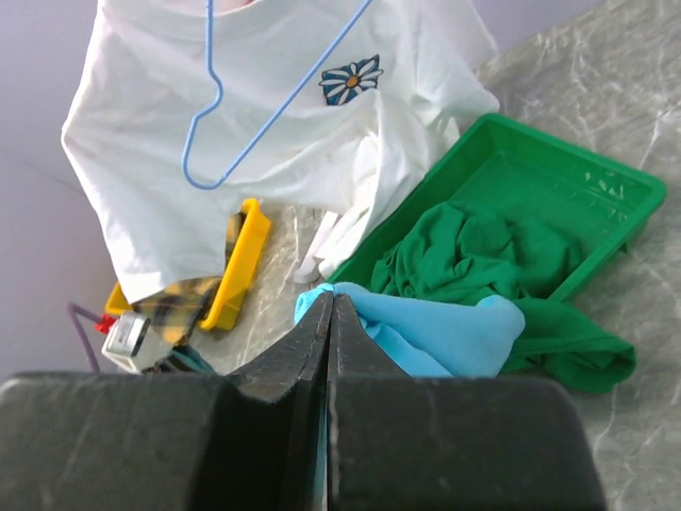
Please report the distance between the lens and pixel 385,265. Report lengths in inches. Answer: Approximately 21.6 inches.
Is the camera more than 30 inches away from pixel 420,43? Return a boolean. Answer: False
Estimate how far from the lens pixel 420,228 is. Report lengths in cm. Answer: I'd say 47.4 centimetres.
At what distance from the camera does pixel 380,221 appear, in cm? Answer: Pixel 380,221 sits about 55.7 centimetres away.
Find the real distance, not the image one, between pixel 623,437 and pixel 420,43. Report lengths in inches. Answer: Approximately 17.8 inches.
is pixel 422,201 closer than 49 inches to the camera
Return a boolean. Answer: True
